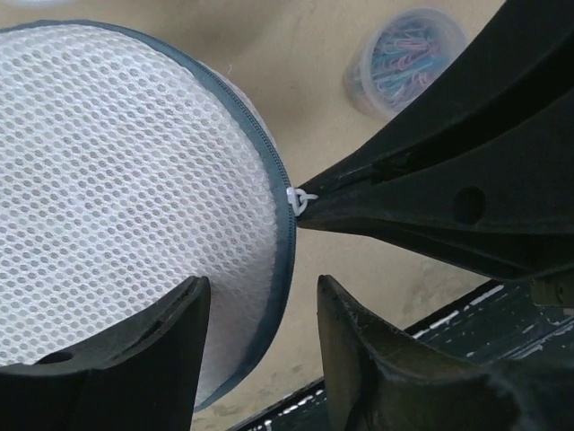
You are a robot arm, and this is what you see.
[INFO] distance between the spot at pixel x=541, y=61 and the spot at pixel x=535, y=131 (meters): 0.012
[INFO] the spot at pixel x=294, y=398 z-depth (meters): 0.320
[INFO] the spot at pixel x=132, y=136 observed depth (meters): 0.139
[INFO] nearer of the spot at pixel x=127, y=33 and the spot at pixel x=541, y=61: spot at pixel x=541, y=61
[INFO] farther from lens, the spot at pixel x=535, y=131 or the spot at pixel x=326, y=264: spot at pixel x=326, y=264
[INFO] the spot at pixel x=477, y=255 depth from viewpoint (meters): 0.124
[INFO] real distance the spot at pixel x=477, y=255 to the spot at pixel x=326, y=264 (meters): 0.174
